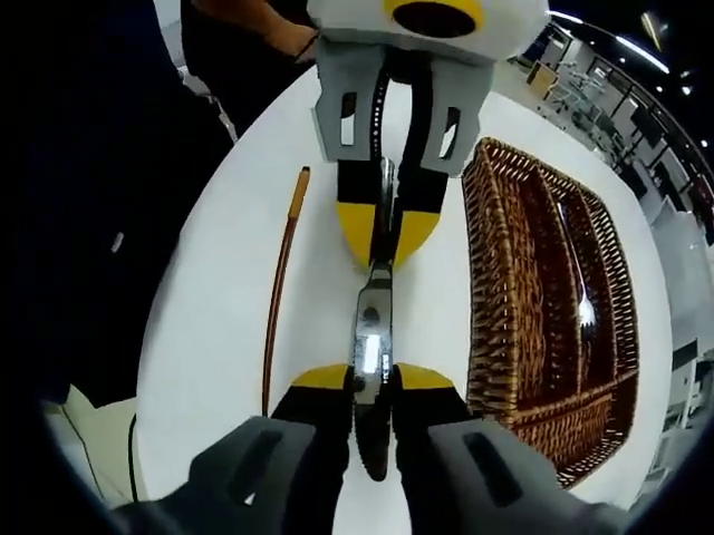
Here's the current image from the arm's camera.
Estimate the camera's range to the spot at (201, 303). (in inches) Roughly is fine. The depth is 6 in.
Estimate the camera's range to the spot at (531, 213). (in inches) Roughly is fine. The depth is 9 in.
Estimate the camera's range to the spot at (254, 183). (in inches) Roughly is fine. The depth is 8 in.
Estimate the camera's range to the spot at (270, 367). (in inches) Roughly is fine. The depth is 6 in.
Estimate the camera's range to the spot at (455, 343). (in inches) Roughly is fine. The depth is 7 in.
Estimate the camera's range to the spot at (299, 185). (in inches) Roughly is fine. The depth is 8 in.
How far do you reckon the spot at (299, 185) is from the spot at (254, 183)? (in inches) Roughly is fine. ~2 in
